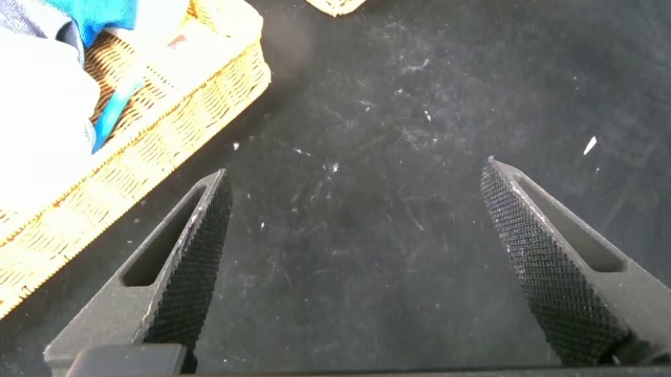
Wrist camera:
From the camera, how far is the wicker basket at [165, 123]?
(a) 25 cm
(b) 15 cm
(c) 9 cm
a
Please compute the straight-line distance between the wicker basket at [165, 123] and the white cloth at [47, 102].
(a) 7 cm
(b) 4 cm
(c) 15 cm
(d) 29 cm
a
